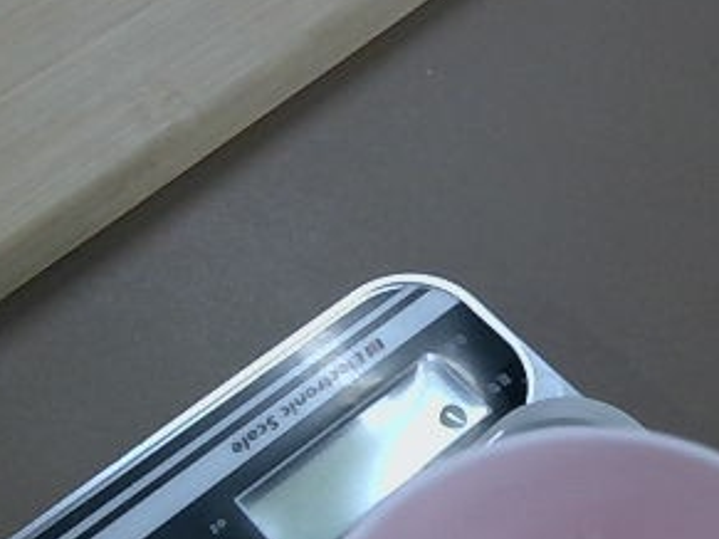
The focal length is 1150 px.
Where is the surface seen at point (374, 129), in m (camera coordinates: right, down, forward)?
(0.004, -0.039, 0.324)

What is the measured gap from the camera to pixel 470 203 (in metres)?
0.307

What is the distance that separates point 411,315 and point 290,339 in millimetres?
28

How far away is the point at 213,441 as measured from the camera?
24.9 centimetres

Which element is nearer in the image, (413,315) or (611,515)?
(611,515)

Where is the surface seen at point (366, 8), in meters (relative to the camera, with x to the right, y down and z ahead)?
(0.002, -0.074, 0.334)

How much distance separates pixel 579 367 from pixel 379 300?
0.053 meters

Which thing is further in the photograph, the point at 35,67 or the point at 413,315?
the point at 35,67

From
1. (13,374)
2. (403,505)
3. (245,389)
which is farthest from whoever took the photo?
(13,374)

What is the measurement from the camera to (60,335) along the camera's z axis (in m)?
0.291

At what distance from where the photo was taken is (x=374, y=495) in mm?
238

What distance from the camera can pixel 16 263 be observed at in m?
0.293

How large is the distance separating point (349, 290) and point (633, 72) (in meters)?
0.110

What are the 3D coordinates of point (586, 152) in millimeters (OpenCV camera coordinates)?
(63, -33, 316)

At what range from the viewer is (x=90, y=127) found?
0.307 m

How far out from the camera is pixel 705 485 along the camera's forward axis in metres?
0.138

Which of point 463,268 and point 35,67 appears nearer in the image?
point 463,268

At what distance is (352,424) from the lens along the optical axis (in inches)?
9.79

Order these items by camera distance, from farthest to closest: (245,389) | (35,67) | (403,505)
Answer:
(35,67), (245,389), (403,505)

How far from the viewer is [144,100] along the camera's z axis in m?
0.312

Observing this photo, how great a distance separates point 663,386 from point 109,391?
13.3 cm

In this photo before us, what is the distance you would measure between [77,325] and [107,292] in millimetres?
11

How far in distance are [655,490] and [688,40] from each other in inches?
8.93
